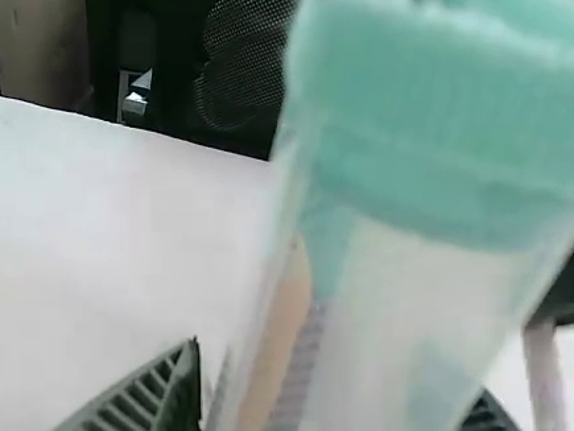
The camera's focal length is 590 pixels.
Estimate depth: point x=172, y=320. About 30.9 centimetres.
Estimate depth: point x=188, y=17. About 60.6 centimetres.
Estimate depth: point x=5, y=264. About 31.0 centimetres.
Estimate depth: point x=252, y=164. About 46.1 centimetres.
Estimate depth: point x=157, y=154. About 44.0 centimetres.
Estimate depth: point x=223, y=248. About 37.0 centimetres.
